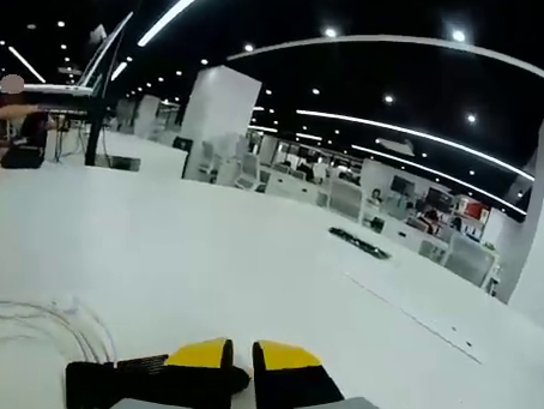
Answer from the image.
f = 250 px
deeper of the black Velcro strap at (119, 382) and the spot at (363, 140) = The spot at (363, 140)
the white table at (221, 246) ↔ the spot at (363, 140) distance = 5466 mm
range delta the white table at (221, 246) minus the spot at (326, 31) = -2319 mm
